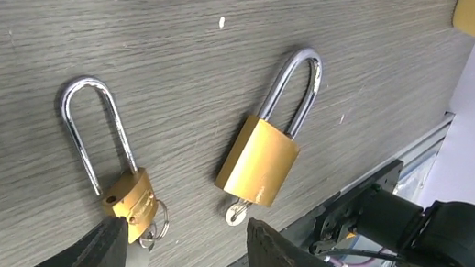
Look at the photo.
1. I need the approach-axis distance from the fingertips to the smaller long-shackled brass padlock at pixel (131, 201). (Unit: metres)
0.022m
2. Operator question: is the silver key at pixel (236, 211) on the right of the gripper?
Yep
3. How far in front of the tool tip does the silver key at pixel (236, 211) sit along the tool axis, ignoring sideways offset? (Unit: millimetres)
64mm
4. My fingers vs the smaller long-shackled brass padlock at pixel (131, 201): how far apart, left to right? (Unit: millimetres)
Left 27mm
